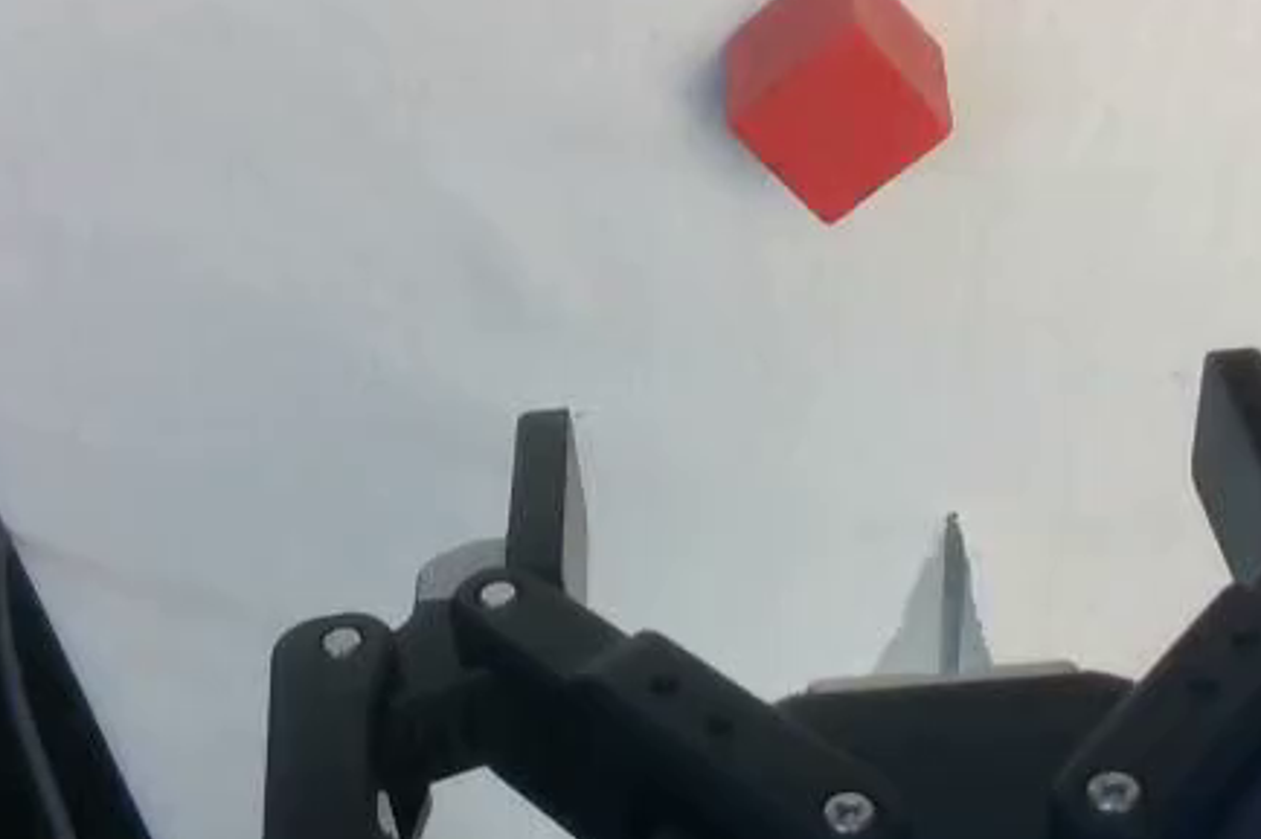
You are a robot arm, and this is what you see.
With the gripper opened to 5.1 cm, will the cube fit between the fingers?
Nope
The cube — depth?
51.0 cm
